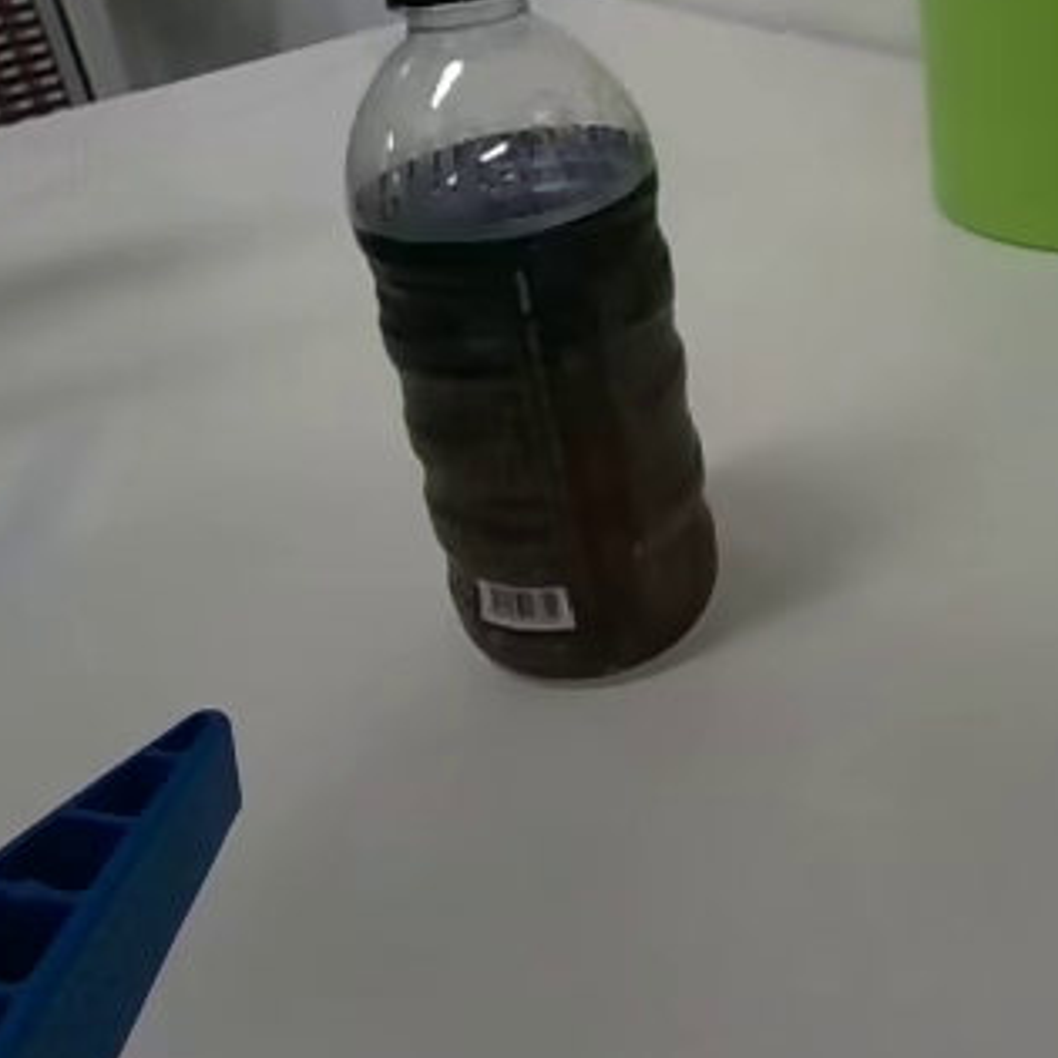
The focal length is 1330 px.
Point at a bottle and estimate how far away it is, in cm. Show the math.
Location: (539, 320)
Edges: (378, 316), (667, 239)
Apparent size = sqrt((667 - 378)^2 + (316 - 239)^2) = 299 px
True size ≈ 6.5 cm
Depth = focal length * true size / apparent size = 1330 * 6.5 / 299 = 28.9 cm
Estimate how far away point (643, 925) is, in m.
0.258
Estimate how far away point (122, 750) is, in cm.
32.1
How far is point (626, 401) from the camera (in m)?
0.296
